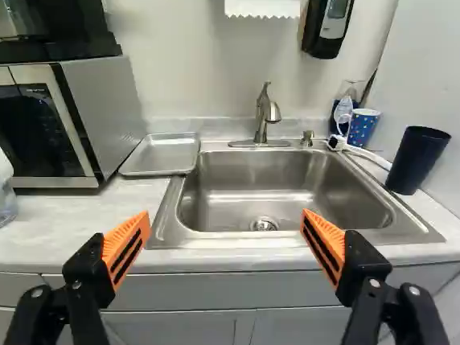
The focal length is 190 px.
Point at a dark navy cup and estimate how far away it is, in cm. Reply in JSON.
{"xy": [416, 159], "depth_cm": 46.0}
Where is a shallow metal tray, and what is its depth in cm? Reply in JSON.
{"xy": [163, 154], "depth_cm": 70.9}
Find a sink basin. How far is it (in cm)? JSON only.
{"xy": [280, 188], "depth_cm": 80.8}
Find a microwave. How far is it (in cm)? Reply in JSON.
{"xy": [35, 122], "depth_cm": 41.1}
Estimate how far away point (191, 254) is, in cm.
37.2
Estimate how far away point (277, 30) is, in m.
0.683
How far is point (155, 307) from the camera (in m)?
0.445
